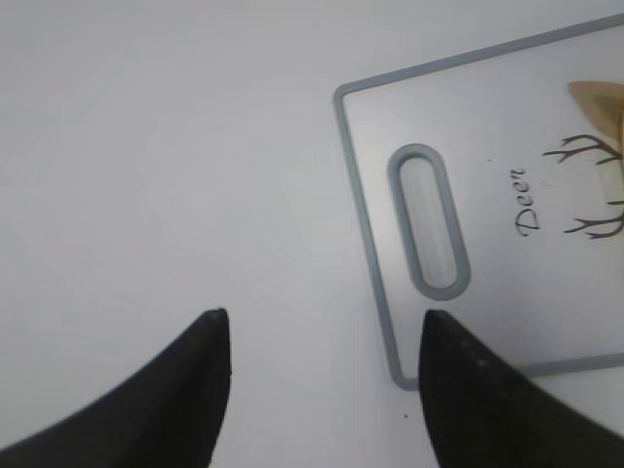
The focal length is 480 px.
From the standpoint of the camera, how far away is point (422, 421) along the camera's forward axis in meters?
0.337

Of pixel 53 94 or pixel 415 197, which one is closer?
pixel 415 197

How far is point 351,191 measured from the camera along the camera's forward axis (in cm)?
35.9

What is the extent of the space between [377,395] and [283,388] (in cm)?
7.0

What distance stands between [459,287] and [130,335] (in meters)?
0.259

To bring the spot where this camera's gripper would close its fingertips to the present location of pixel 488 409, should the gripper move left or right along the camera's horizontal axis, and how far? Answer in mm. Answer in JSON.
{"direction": "right", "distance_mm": 26}

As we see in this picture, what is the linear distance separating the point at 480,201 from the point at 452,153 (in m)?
0.039

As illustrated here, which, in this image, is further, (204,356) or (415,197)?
(415,197)

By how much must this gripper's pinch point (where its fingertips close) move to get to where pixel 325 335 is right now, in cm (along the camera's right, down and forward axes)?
(0.5, 5.4, 23.5)

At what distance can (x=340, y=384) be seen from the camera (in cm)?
35.0

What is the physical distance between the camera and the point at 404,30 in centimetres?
36.1

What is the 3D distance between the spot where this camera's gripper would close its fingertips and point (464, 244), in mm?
239

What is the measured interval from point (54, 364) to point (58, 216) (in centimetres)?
12.2

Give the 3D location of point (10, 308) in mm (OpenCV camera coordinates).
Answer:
(-260, 76, 412)

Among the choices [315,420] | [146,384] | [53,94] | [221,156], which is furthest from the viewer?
[53,94]

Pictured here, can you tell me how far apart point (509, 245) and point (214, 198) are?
0.223 meters

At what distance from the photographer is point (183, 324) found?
1.242ft

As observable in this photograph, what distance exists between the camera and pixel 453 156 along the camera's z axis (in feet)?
1.121

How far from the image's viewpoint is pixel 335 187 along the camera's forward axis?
1.189 feet

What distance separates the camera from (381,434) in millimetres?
342

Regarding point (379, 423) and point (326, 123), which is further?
point (326, 123)

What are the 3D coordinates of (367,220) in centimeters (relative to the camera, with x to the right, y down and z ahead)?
(3.8, 0.1, 35.2)

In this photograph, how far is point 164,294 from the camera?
384 millimetres

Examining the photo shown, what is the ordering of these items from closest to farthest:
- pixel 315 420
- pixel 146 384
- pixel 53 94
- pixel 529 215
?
pixel 146 384
pixel 529 215
pixel 315 420
pixel 53 94

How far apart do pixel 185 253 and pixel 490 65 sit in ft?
0.881

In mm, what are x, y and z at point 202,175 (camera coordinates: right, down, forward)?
(-91, -35, 386)

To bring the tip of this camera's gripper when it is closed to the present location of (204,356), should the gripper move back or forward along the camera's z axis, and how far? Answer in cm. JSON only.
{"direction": "back", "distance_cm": 2.4}
